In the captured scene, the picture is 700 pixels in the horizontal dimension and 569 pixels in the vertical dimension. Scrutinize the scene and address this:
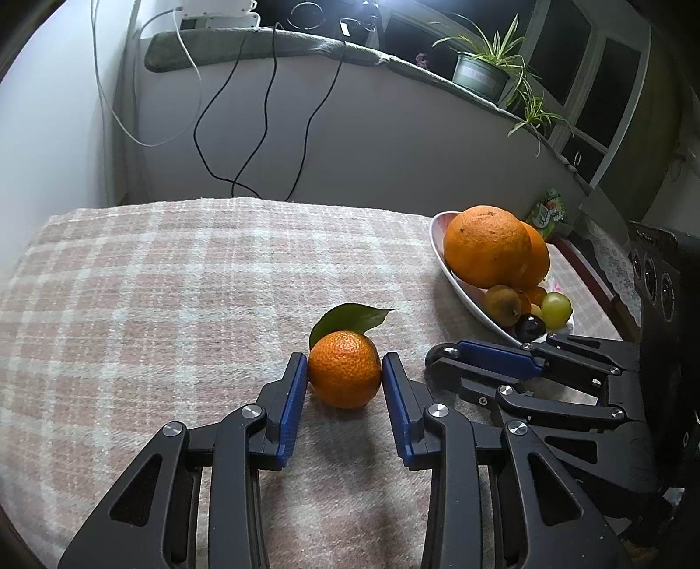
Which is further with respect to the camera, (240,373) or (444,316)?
(444,316)

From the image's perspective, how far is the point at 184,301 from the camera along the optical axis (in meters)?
0.145

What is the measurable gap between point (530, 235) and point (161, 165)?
58.0 centimetres

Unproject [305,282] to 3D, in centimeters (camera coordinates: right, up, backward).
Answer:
(-2.7, 0.6, -18.3)

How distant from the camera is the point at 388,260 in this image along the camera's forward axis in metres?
0.224

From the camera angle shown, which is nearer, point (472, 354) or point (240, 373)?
point (240, 373)

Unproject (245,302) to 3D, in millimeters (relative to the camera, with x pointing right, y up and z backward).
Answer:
(-61, -7, -158)

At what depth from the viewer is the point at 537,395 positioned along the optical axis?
166 mm

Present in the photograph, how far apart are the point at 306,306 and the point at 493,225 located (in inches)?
5.59

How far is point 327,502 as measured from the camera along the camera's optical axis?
3.71 inches

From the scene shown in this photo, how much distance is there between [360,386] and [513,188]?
2.777 feet

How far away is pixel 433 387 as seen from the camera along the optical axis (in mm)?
153

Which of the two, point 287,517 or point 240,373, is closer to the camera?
point 287,517

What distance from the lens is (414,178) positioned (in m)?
0.581

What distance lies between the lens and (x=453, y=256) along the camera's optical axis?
188 millimetres

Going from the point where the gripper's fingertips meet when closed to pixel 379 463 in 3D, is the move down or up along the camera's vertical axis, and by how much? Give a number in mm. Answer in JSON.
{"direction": "down", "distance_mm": 51}

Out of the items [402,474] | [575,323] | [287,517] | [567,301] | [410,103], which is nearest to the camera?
[287,517]

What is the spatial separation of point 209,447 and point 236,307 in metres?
0.101

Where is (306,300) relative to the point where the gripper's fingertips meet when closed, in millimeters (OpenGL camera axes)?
(-25, 29, -42)

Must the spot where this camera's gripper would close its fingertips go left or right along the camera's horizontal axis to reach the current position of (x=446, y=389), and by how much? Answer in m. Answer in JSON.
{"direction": "right", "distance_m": 0.058}

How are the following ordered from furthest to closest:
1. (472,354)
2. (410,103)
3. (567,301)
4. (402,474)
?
1. (410,103)
2. (567,301)
3. (472,354)
4. (402,474)

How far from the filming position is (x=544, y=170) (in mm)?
638

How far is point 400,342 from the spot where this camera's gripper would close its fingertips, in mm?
54

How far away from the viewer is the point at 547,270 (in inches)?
8.40

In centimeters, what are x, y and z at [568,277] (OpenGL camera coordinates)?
(38.7, 2.3, -34.9)

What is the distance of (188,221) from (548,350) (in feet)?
0.905

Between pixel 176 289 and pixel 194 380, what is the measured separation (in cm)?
6.4
